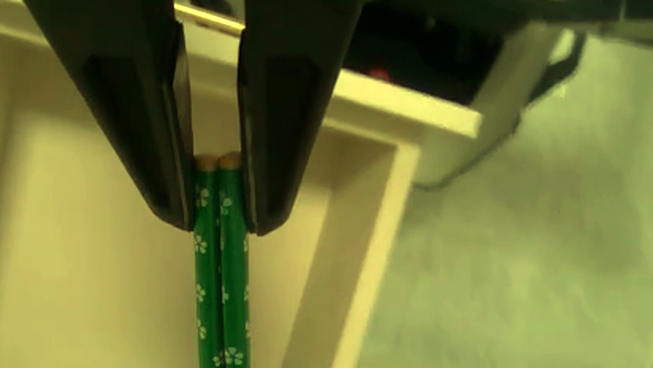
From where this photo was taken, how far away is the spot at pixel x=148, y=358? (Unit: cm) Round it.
The photo places the spot at pixel x=148, y=358 at a depth of 51 centimeters.
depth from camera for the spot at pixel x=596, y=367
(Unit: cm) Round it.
Seen from the camera, the spot at pixel x=596, y=367 lies at a depth of 113 centimeters.
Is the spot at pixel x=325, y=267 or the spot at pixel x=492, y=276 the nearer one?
In the depth comparison of the spot at pixel x=325, y=267 and the spot at pixel x=492, y=276, the closer one is the spot at pixel x=325, y=267.
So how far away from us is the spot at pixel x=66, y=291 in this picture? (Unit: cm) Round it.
The z-distance from the camera to the spot at pixel x=66, y=291 is 49 centimeters.
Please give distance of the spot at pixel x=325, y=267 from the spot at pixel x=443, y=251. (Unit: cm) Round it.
As the crow flies, the spot at pixel x=325, y=267 to the spot at pixel x=443, y=251 is 55 centimeters.
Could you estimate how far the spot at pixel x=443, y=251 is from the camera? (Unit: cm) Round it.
Looking through the camera, the spot at pixel x=443, y=251 is about 100 centimeters away.
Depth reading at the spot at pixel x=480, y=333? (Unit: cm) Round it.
Relative to the camera, the spot at pixel x=480, y=333 sits at a depth of 105 centimeters.
